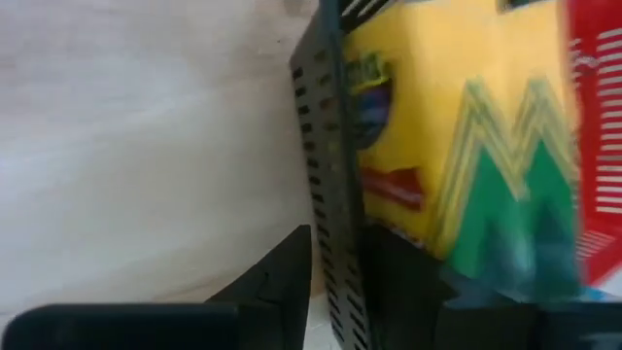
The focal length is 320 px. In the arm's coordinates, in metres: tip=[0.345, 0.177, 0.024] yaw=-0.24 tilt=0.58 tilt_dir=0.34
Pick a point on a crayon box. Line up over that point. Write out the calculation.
Crayon box: pixel (457, 146)
Spot straight below the gripper: (342, 232)
Error right in the picture ≈ 0.008 m
Error up in the picture ≈ 0.028 m
Picture right, in the arm's axes = (cos(yaw), sin(yaw)) = (cos(-0.24), sin(-0.24)) = (0.971, -0.238)
Picture up, in the arm's axes = (-sin(yaw), cos(yaw)) = (0.238, 0.971)
Move = error right × picture right + error up × picture up = 0.008 × (0.971, -0.238) + 0.028 × (0.238, 0.971) = (0.014, 0.025) m
Goal = tip + move = (0.345, 0.177) + (0.014, 0.025) = (0.359, 0.202) m
Distance to move = √(0.014² + 0.025²) = 0.029 m
Lined up before moving (within 0.02 m)? 0.029 ≥ 0.02, so no
